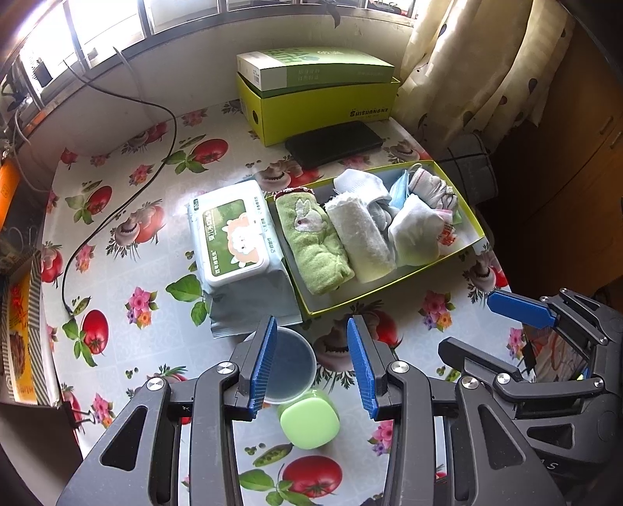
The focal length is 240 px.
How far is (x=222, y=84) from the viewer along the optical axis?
0.369 meters

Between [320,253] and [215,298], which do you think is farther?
[320,253]

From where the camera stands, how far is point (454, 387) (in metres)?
0.068

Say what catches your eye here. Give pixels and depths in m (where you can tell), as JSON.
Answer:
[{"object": "round lidded tub", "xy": [290, 364], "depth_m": 0.195}, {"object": "shallow yellow-green tray", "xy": [373, 286]}, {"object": "green case", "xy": [309, 419], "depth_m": 0.174}, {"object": "blue mask", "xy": [398, 191], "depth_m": 0.311}, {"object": "rolled green rabbit towel", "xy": [313, 239], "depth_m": 0.240}, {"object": "cable", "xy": [116, 210]}]

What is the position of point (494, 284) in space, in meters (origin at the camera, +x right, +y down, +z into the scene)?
(0.290, 0.037, 0.293)

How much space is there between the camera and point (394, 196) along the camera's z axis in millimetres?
312

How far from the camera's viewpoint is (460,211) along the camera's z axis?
31.8 centimetres

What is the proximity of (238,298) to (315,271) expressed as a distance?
0.080m

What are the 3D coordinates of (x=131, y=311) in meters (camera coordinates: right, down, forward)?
(-0.243, 0.068, 0.254)

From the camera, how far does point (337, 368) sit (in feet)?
0.812

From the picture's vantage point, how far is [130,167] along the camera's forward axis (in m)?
0.349

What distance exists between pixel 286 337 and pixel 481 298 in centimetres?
28.7

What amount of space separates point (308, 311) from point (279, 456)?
177 mm

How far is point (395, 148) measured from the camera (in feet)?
1.276

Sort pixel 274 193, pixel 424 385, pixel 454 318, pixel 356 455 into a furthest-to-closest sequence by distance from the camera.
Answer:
1. pixel 274 193
2. pixel 454 318
3. pixel 356 455
4. pixel 424 385

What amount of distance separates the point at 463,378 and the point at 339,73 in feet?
1.315

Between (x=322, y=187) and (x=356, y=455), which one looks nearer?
(x=356, y=455)

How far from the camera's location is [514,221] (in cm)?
62.6
